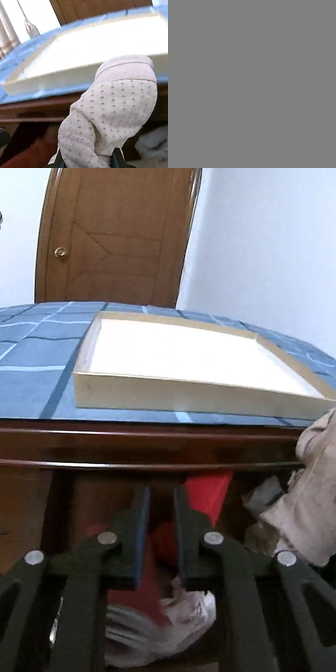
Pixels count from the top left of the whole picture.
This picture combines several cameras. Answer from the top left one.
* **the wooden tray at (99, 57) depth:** 29.1 cm
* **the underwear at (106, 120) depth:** 10.1 cm
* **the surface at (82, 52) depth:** 33.9 cm
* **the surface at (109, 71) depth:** 12.0 cm
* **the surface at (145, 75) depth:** 10.5 cm
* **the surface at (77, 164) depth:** 9.2 cm
